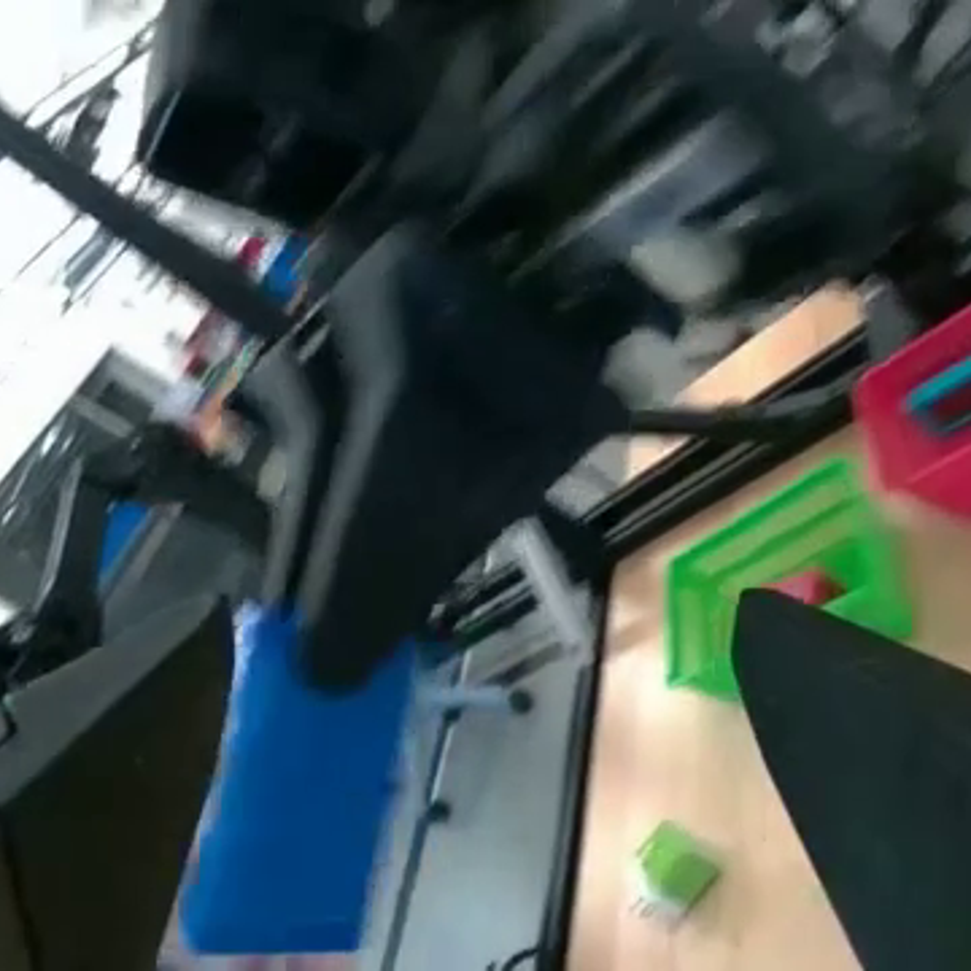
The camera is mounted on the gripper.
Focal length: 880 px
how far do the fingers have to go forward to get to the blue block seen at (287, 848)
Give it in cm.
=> ~2.0 cm
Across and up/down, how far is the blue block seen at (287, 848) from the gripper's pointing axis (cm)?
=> Left 3.2 cm; down 5.4 cm
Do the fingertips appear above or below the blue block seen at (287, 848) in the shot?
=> Above
